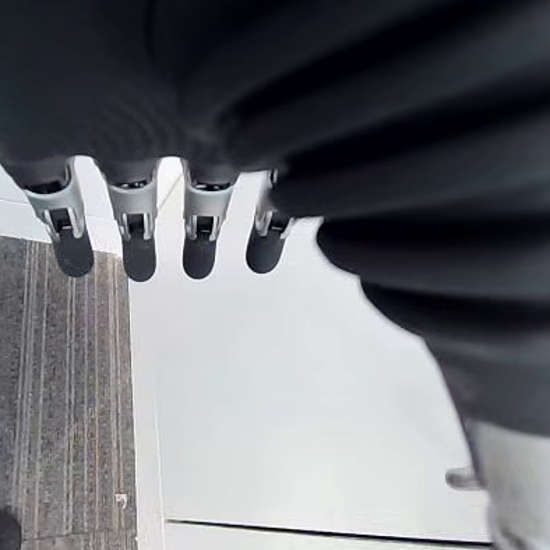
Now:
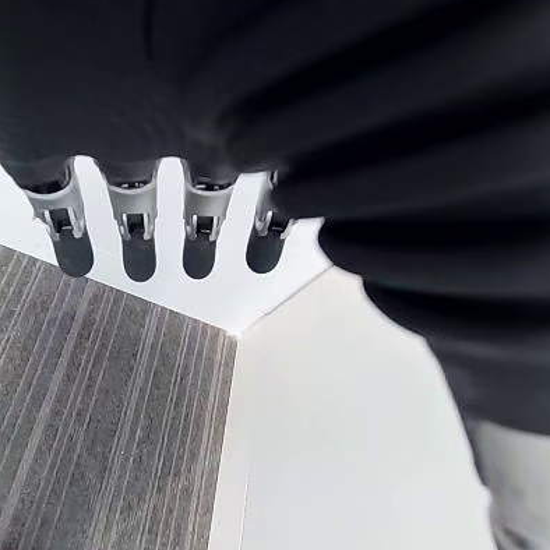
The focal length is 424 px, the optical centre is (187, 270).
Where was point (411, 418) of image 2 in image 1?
[273, 291]
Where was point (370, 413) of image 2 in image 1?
[243, 297]
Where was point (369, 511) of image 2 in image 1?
[252, 382]
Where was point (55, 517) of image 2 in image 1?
out of view
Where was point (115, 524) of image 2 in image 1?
[38, 462]
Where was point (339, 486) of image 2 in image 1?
[228, 368]
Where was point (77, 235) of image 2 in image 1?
on the gripper
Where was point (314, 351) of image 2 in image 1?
hidden
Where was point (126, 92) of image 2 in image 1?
on the gripper
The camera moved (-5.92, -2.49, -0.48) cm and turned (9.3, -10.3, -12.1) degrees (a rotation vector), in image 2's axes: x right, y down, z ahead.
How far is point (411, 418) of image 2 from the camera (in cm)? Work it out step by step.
In image 1: (273, 291)
Lens distortion: small
Without the rotation = (273, 291) rotated by (-9.3, 10.3, 12.1) degrees = (345, 392)
Disparity in x = 345 - 411 = -66 px
Pixels from centre = 345 - 187 = 158 px
Depth = (focal length × move right - pixels from centre × move ahead) / disparity = (424 × (-5.92) - 158 × (-0.48)) / (-66) = (-2510.08 - (-75.84)) / (-66) = -2434.24 / (-66) = 36.9 cm
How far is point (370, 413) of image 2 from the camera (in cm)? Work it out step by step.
In image 1: (243, 297)
Lens distortion: small
Without the rotation = (243, 297) rotated by (-9.3, 10.3, 12.1) degrees = (310, 390)
Disparity in x = 310 - 370 = -60 px
Pixels from centre = 310 - 187 = 123 px
Depth = (focal length × move right - pixels from centre × move ahead) / disparity = (424 × (-5.92) - 123 × (-0.48)) / (-60) = (-2510.08 - (-59.04)) / (-60) = -2451.04 / (-60) = 40.9 cm
